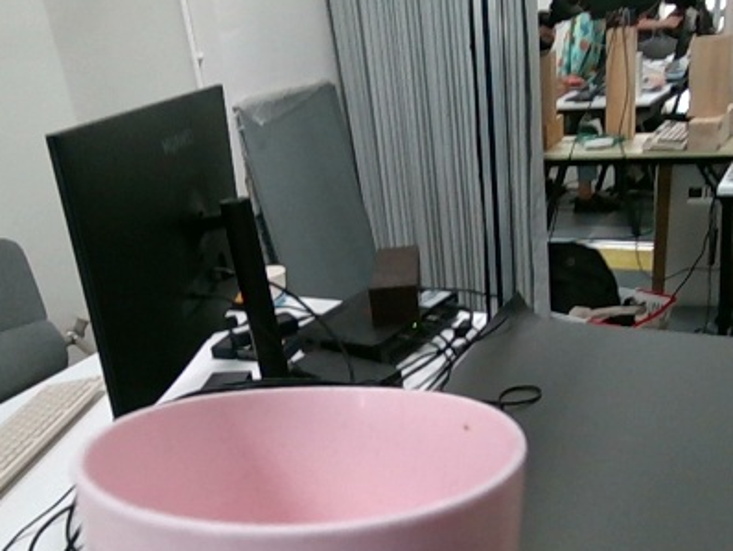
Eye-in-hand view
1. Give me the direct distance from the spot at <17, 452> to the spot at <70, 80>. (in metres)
1.854 meters
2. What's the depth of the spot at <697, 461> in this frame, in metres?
0.812 meters
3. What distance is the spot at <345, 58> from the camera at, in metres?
2.565 meters
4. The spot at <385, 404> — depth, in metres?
0.125 meters
